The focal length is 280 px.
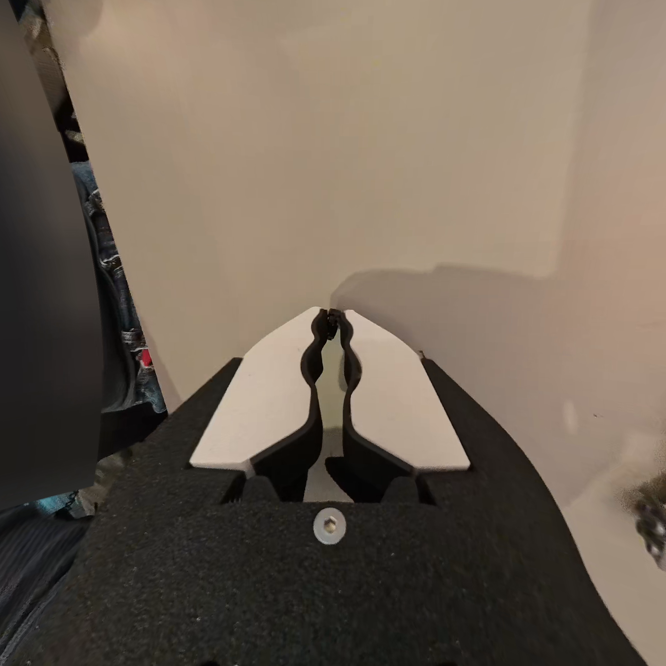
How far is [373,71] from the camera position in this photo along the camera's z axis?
11.2cm

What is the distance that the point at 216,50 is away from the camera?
14.8 cm

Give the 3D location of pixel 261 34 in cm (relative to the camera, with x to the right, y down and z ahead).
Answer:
(-3.4, -14.2, 13.3)

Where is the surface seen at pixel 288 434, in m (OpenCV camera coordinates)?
(-0.011, 0.025, 0.069)

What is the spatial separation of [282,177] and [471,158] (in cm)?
9.1

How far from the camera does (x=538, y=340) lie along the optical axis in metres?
0.106

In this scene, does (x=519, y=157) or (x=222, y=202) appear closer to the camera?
(x=519, y=157)

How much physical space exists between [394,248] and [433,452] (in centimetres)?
8.9

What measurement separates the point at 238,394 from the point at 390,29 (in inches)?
5.64

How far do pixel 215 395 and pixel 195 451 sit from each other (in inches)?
0.70

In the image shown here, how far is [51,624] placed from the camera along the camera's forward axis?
42 millimetres

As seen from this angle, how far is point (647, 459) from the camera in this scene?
0.321 feet

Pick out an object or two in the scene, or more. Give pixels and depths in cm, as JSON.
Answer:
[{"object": "bare table", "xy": [360, 162], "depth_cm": 12.4}]

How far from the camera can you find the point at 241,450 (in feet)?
0.216

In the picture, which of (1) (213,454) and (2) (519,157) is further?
(2) (519,157)

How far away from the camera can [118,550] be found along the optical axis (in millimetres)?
49

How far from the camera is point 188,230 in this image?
0.197 metres

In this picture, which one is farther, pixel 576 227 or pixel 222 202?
pixel 222 202
